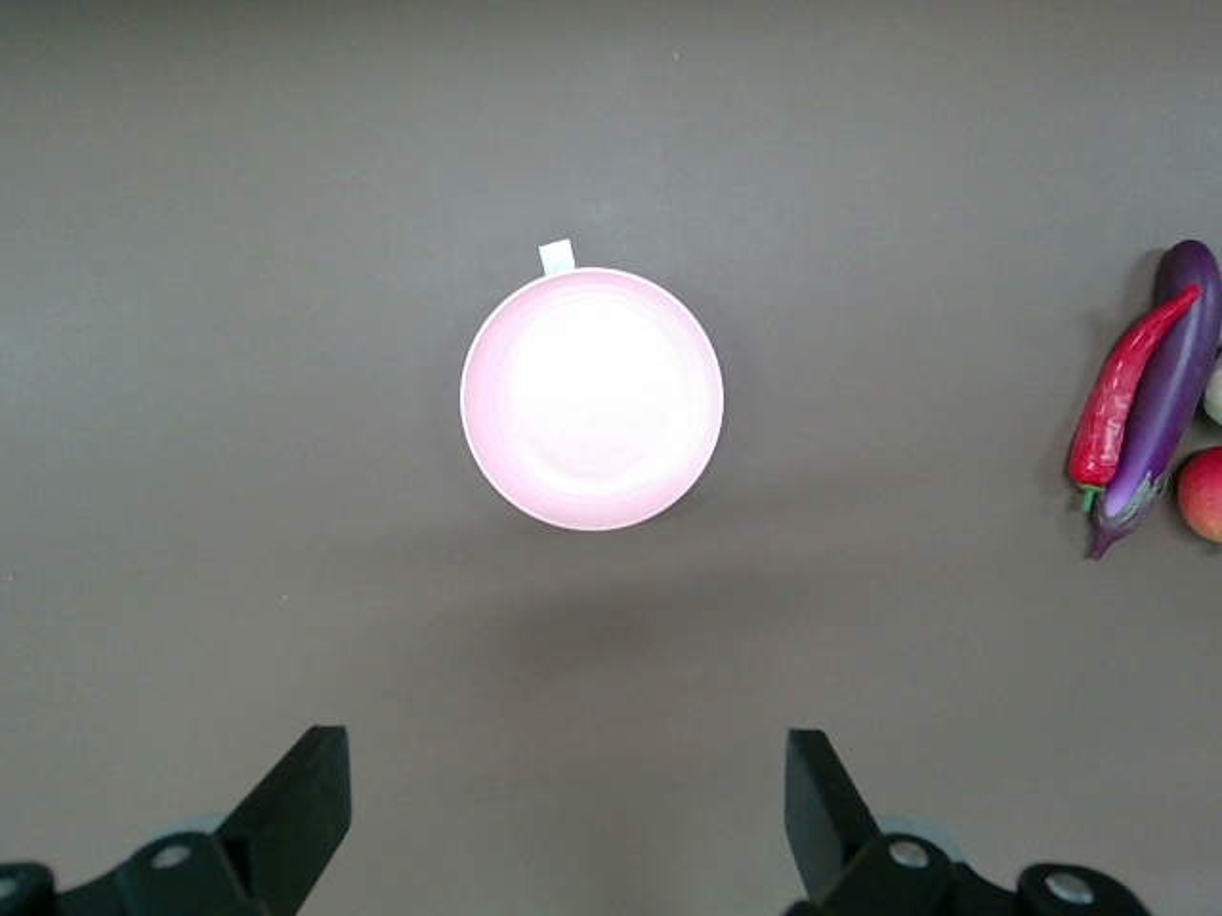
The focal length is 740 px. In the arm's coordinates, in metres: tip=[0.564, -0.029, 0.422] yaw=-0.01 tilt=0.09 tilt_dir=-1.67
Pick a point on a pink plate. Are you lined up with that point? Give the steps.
Pink plate: at (592, 376)
Spot straight below the gripper: (608, 452)
Error right in the picture ≈ -0.011 m
Error up in the picture ≈ 0.059 m
Picture right, in the arm's axes = (cos(yaw), sin(yaw)) = (cos(-0.01), sin(-0.01)) = (1.000, -0.010)
Picture up, in the arm's axes = (-sin(yaw), cos(yaw)) = (0.010, 1.000)
Move = error right × picture right + error up × picture up = -0.011 × (1.000, -0.010) + 0.059 × (0.010, 1.000) = (-0.010, 0.059) m
Goal = tip + move = (0.564, -0.029) + (-0.010, 0.059) = (0.554, 0.030) m
Distance to move = √((-0.010)² + 0.059²) = 0.060 m
Lined up (within 0.02 m)? 0.060 ≥ 0.02, so no
